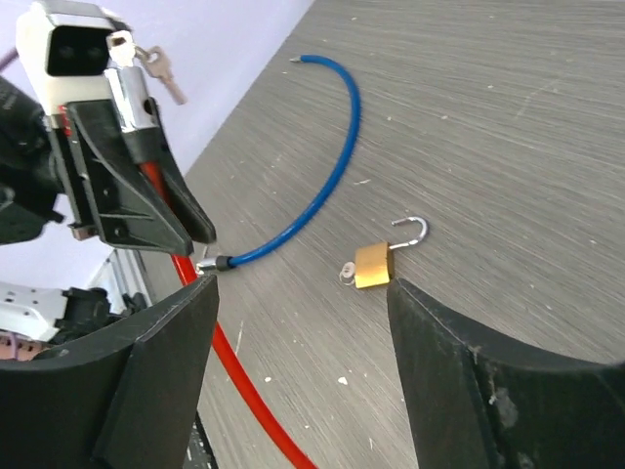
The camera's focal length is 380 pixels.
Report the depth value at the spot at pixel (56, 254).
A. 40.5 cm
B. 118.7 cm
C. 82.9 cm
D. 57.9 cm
C
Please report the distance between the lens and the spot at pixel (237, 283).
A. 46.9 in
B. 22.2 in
B
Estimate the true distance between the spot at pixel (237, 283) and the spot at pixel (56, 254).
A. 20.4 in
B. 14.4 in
A
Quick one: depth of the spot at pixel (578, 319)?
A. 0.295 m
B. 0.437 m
A
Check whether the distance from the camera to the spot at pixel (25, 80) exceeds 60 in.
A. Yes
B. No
B
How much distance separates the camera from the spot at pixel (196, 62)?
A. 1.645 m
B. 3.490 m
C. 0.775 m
C
